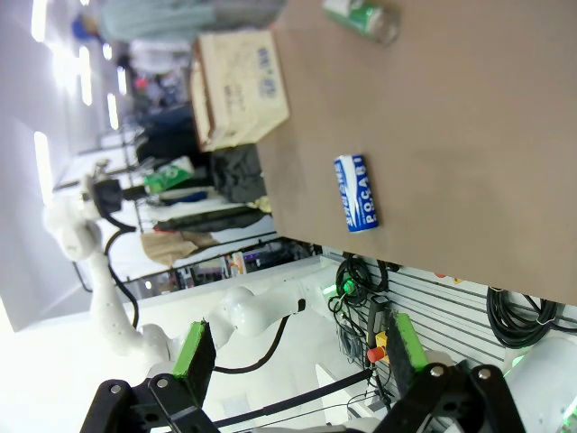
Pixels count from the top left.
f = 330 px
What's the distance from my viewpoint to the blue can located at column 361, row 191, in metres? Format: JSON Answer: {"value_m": 0.54}
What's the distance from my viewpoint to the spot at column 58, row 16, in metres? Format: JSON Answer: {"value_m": 1.75}
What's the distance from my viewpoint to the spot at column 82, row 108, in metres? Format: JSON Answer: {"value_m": 2.23}
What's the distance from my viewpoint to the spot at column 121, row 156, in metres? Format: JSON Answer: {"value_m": 2.15}
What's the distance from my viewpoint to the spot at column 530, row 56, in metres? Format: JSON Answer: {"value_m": 0.22}
